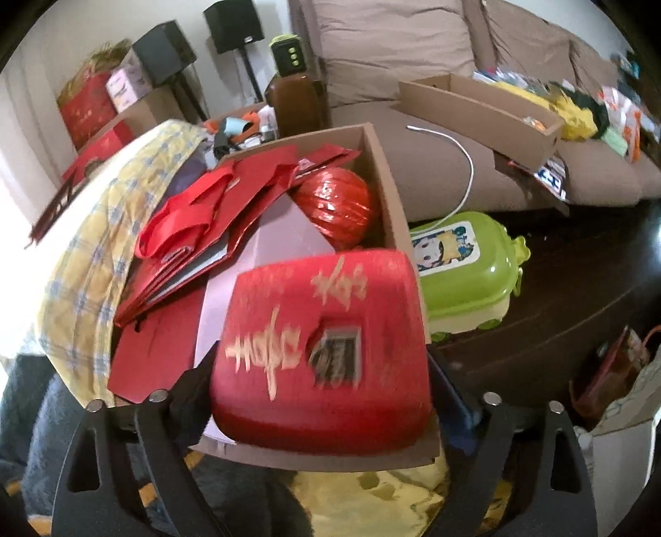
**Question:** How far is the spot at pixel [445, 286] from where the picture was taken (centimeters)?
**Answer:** It's roughly 38.4 centimeters from the lens.

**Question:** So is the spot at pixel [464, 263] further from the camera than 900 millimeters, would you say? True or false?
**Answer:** false

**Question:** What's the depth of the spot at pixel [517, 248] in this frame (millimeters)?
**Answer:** 368 millimeters.

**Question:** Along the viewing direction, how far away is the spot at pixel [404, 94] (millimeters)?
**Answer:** 470 millimeters.

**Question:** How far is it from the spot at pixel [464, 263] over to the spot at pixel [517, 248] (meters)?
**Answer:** Roughly 0.131 meters.

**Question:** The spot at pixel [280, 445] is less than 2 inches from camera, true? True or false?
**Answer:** false

